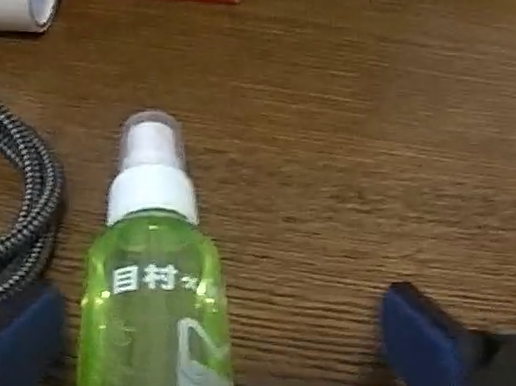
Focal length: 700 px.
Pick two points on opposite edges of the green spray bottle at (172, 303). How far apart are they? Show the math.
Actual size ≈ 3.1 cm
Opposite edges: (82, 312), (225, 298)
Size in pixels = sqrt((225 - 82)^2 + (312 - 298)^2) = 144 px
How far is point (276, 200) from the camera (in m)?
0.21
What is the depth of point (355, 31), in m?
0.29
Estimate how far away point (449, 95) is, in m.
0.26
